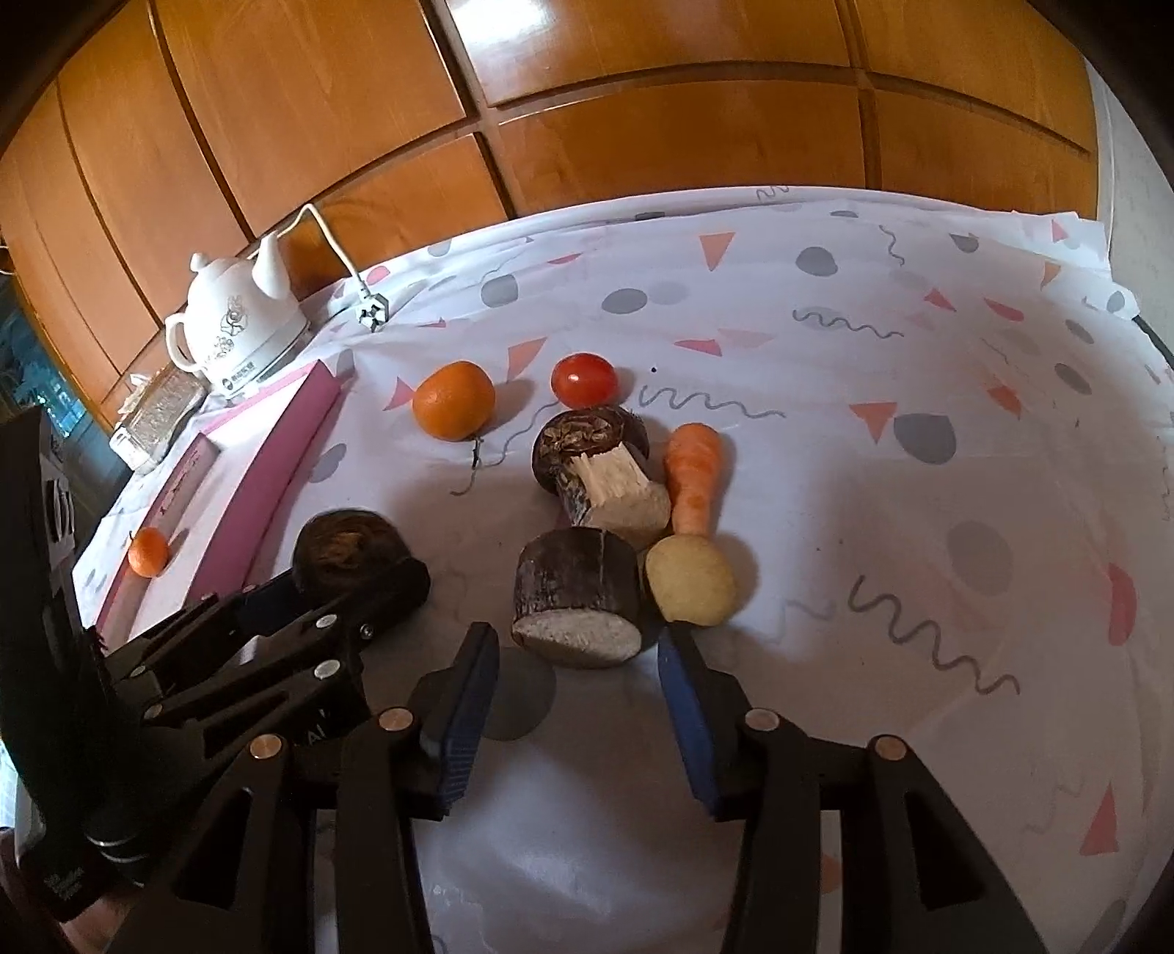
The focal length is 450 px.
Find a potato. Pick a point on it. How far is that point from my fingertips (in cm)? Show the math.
Where the fingertips would meet: at (581, 636), depth: about 12.9 cm
Potato: at (690, 577), depth: about 11.6 cm
Ahead = object depth - fingertip depth = 11.6 - 12.9 = -1.3 cm
Right of the fingertips: about 2.9 cm
Down from the fingertips: about -1.9 cm
Distance = sqrt(ahead^2 + right^2 + down^2) = sqrt((-1.3)^2 + 2.9^2 + (-1.9)^2) = 3.7 cm
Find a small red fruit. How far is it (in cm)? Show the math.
Pixel: (585, 379)
Opposite edges: (551, 387), (615, 373)
Size in pixels = sqrt((615 - 551)^2 + (387 - 373)^2) = 66 px
Physical size: about 3.0 cm
Depth = focal length * physical size / size in pixels = 450 * 3.0 / 66 = 20.5 cm
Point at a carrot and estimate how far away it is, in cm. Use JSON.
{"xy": [695, 455], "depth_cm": 15.2}
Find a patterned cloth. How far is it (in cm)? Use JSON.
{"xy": [939, 398], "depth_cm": 15.4}
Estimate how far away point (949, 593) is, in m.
0.106
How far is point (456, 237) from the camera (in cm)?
40.0
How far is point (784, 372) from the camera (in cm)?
19.1
